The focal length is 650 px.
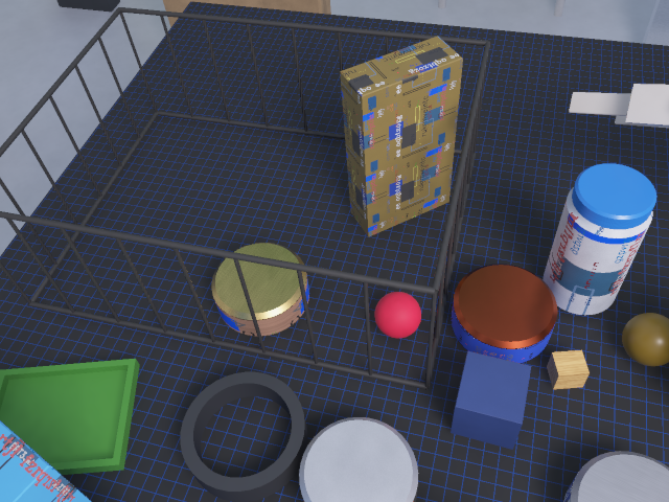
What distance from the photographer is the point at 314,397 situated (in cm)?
53.4

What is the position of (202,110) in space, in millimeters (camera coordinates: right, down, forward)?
(-159, -169, 779)

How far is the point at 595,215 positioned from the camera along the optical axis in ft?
1.55

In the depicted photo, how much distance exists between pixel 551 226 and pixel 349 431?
0.30 m

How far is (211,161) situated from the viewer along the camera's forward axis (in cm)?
72.2

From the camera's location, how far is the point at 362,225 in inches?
25.20

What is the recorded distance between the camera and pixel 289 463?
47.7 centimetres

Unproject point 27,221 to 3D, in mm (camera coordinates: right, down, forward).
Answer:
(-232, -23, 490)

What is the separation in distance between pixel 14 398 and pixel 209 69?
18.42 inches

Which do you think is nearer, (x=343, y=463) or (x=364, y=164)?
(x=343, y=463)

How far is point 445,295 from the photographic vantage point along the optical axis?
22.89 inches

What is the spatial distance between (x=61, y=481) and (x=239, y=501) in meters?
0.17

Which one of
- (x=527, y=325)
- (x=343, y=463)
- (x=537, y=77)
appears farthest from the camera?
(x=537, y=77)

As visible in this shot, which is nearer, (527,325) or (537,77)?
(527,325)

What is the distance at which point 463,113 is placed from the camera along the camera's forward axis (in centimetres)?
74.2

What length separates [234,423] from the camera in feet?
1.72

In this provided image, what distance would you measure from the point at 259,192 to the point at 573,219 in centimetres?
32.7

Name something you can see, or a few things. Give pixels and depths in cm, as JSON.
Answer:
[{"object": "block", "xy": [491, 400], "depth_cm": 47.1}, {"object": "tray", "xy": [70, 412], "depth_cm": 53.9}, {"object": "ball", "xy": [397, 315], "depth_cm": 53.5}, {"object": "jar", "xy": [598, 236], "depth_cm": 48.1}]
